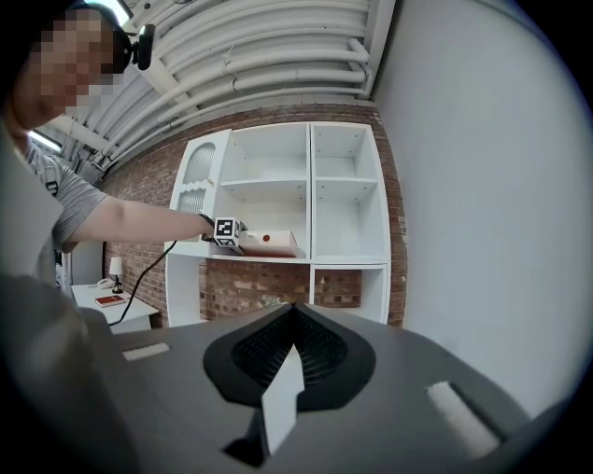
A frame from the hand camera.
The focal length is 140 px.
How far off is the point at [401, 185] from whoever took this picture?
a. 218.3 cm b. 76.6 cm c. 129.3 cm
b.
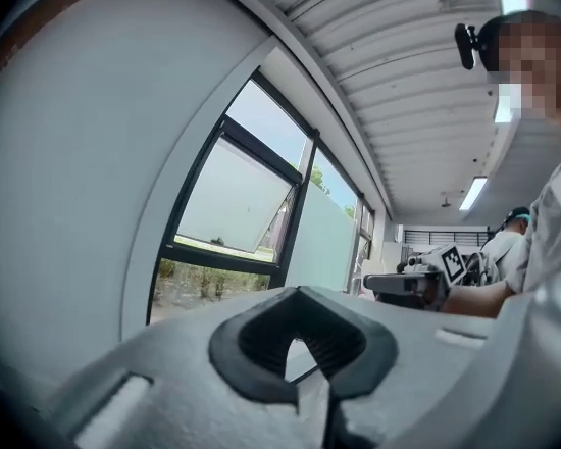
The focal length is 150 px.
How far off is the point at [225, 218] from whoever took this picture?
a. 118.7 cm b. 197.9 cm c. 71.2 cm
a.
